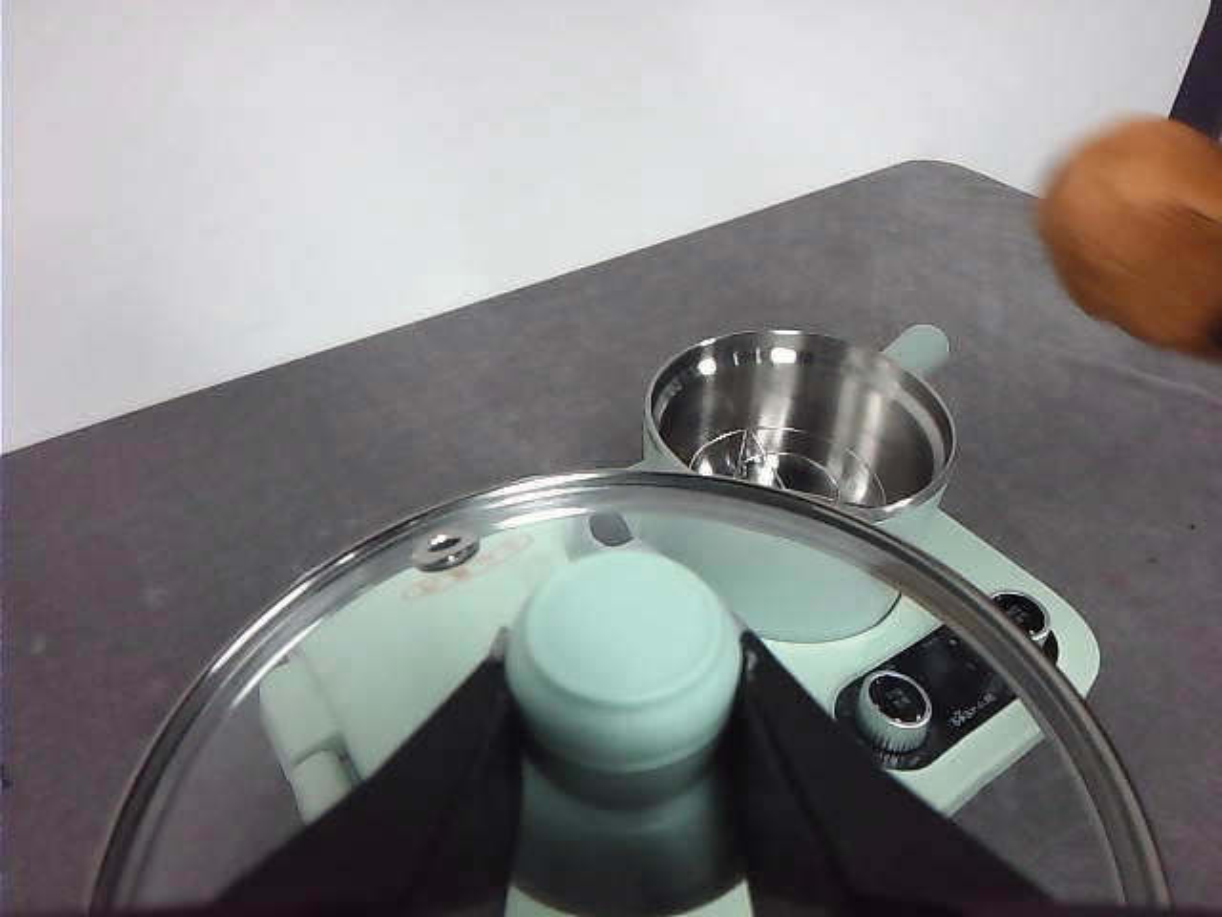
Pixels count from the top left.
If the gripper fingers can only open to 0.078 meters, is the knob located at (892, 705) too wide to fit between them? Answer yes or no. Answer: no
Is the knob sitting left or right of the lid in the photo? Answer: right
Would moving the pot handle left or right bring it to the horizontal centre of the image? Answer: left
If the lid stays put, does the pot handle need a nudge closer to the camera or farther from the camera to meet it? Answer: closer
